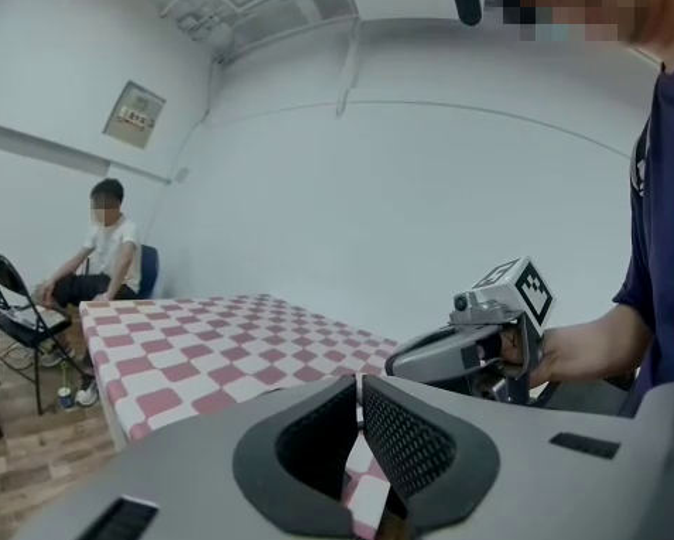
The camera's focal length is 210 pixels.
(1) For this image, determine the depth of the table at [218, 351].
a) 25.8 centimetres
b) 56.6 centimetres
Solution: b
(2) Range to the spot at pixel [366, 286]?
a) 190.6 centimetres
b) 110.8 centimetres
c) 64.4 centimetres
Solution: b
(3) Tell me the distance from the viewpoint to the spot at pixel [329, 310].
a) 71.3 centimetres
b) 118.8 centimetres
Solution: b
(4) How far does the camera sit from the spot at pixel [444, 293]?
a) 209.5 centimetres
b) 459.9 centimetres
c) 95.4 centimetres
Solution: c
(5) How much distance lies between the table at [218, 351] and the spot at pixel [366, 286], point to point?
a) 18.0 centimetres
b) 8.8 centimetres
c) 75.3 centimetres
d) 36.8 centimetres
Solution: c
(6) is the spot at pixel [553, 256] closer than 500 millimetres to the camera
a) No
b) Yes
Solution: a
